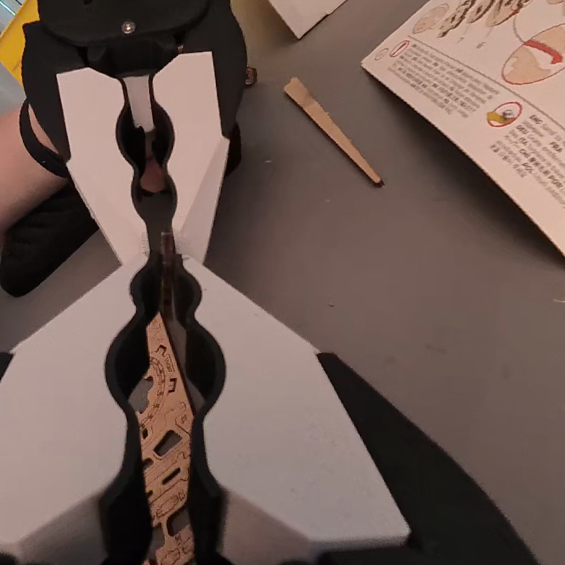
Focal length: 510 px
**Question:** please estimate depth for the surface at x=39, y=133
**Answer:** 0.317 m

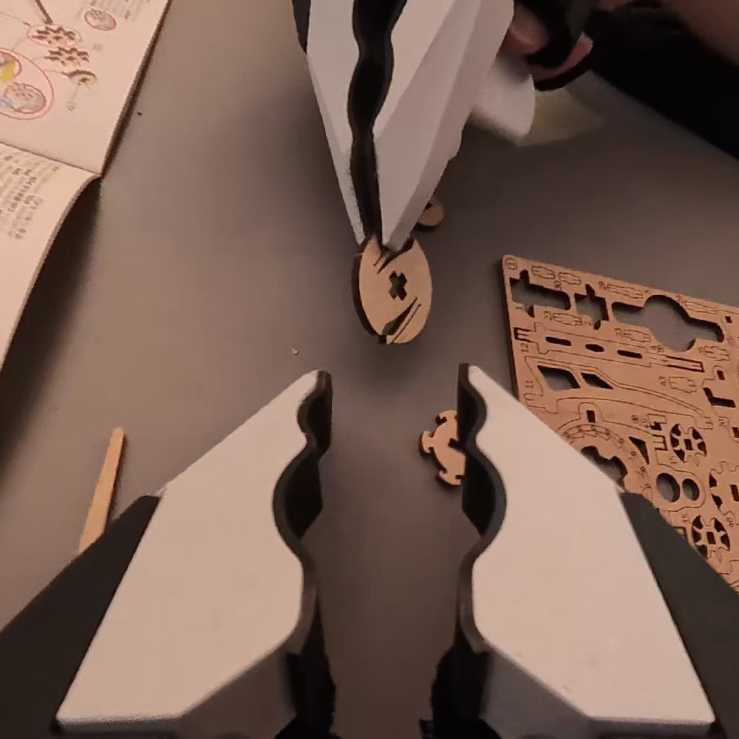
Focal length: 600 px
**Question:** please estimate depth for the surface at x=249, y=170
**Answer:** 0.197 m

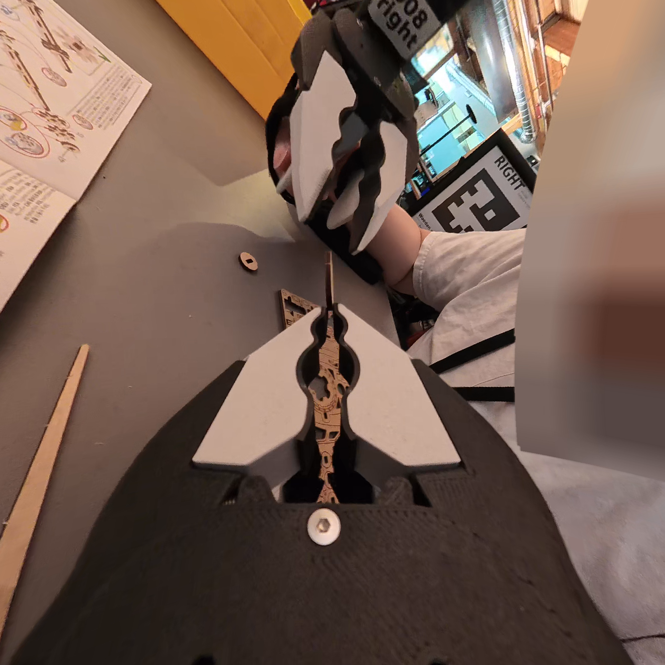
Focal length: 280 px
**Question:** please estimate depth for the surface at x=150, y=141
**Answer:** 0.193 m

